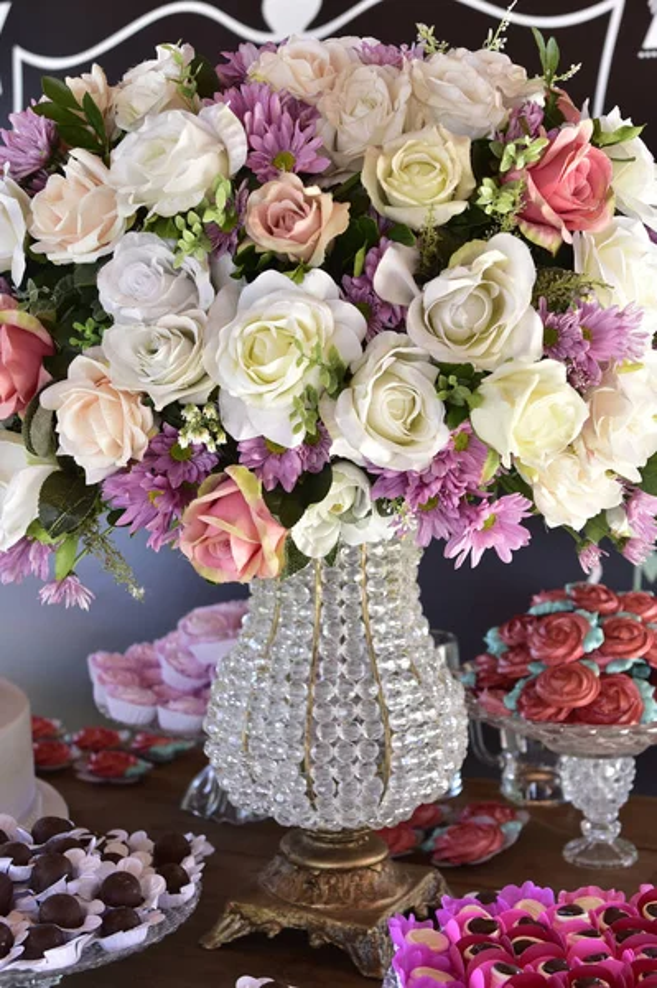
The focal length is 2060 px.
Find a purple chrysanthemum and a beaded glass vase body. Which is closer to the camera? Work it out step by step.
Purple chrysanthemum: at (277, 130), depth ~ 130.2 cm
Beaded glass vase body: at (338, 699), depth ~ 145.6 cm
Comparison: 130.2 < 145.6
Answer: purple chrysanthemum
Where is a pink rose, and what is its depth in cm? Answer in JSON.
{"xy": [567, 188], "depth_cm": 129.8}
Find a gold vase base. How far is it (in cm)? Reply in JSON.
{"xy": [333, 898], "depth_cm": 148.7}
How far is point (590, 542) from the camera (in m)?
1.422
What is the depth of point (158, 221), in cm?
131.0
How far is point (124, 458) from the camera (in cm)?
129.5
